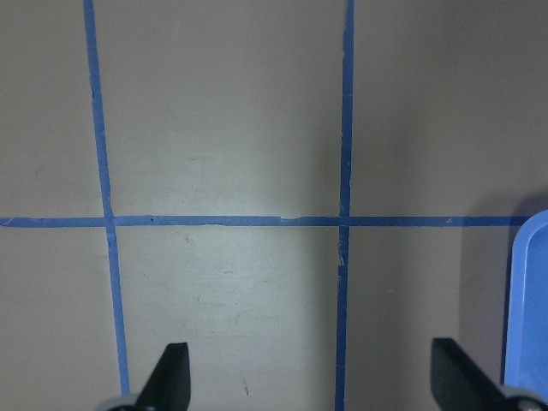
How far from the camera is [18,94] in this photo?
389 millimetres

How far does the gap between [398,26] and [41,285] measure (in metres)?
0.45

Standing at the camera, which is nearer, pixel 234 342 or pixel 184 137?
pixel 184 137

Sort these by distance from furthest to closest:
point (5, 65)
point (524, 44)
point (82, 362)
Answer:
point (82, 362)
point (5, 65)
point (524, 44)

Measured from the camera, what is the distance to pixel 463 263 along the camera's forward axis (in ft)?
1.31

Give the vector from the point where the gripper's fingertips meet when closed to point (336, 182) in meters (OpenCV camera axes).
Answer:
(0.046, -0.081, 0.229)

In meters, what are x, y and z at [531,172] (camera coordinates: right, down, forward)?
(0.243, -0.033, 0.378)

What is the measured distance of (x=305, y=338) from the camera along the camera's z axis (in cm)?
42.4

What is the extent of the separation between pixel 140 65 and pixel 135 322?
0.27 m

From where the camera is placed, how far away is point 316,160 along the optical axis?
38.6cm

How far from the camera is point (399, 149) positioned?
0.38 metres

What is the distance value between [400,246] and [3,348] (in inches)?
17.77

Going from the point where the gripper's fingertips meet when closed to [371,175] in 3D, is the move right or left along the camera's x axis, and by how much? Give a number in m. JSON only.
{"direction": "right", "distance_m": 0.080}

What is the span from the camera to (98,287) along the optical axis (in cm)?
42.5

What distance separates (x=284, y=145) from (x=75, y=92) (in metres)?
0.21

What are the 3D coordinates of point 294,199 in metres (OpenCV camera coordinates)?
(0.018, -0.008, 0.395)

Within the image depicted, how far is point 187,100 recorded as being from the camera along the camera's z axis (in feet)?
1.25

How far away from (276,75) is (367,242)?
7.31 inches

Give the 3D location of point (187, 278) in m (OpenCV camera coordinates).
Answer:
(-0.093, 0.075, 0.418)

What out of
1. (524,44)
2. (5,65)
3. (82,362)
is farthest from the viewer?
(82,362)

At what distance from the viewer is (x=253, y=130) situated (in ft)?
1.26

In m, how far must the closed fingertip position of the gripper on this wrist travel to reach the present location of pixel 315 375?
0.30

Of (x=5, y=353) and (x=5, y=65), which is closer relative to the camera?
(x=5, y=65)

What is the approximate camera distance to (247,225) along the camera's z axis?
1.321 ft

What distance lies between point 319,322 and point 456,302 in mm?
142

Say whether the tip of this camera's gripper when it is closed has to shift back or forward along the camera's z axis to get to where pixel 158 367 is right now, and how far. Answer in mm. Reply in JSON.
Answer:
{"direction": "back", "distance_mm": 34}

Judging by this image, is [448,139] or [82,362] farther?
[82,362]
